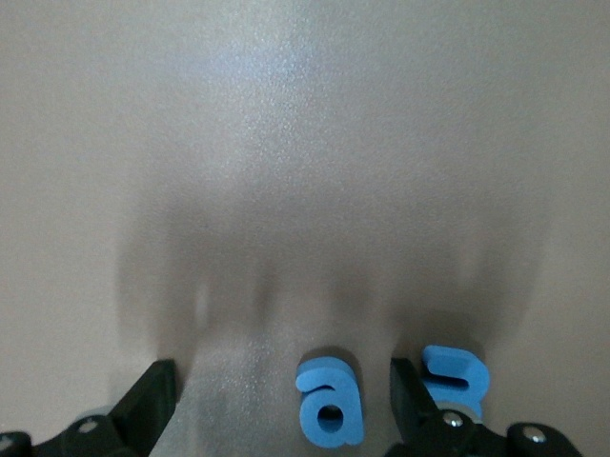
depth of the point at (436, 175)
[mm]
136 millimetres
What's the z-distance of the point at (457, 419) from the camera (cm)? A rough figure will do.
10 centimetres
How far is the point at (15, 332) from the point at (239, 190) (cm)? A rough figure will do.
11 centimetres
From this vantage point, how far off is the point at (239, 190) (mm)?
138 millimetres
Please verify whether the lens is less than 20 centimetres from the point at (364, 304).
Yes
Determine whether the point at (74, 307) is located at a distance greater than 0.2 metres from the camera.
No
